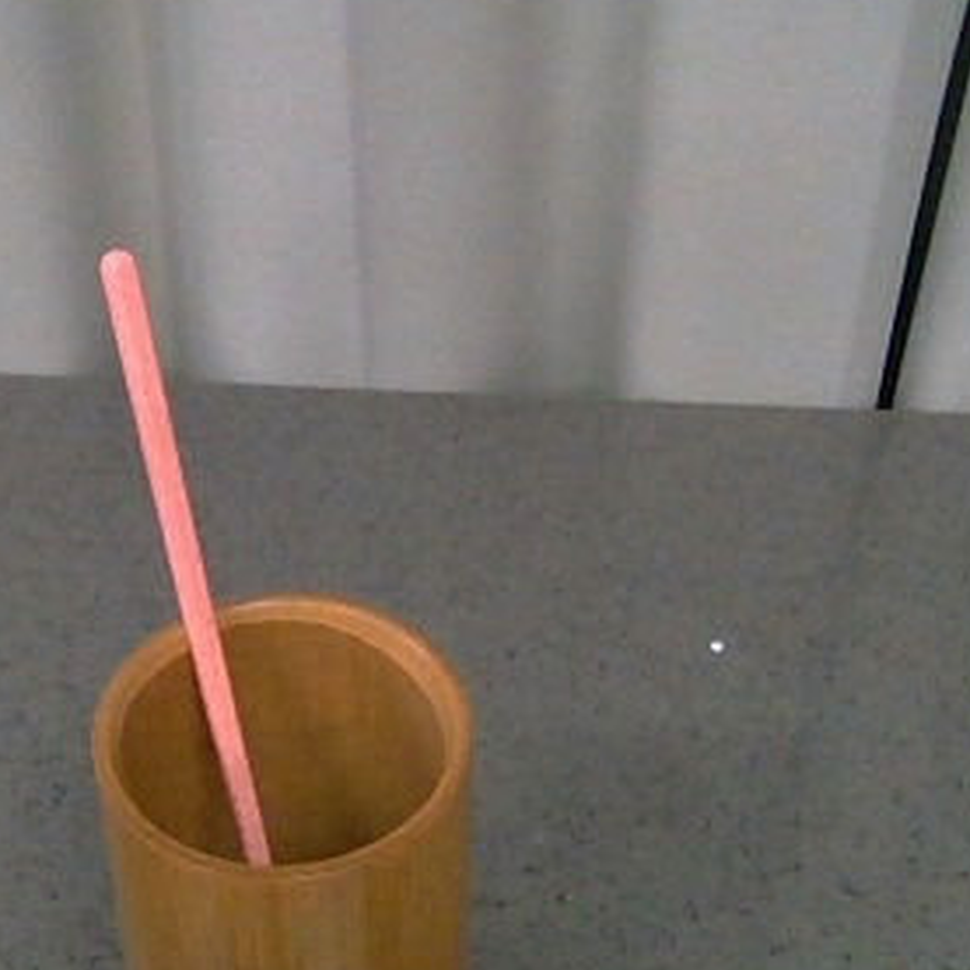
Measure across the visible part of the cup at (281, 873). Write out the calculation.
Real size: about 7.1 cm
Endpoints: (113, 873), (467, 873)
Size in the image = 467 - 113 = 354 px
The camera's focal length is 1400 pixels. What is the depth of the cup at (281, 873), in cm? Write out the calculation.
Distance from the camera = focal length * real size / size in the image = 1400 * 7.1 / 354 = 28.1 cm
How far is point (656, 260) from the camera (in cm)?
60.7
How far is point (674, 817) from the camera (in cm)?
42.6
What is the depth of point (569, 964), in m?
0.382
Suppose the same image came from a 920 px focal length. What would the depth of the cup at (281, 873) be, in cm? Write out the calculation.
Distance from the camera = focal length * real size / size in the image = 920 * 7.1 / 354 = 18.5 cm
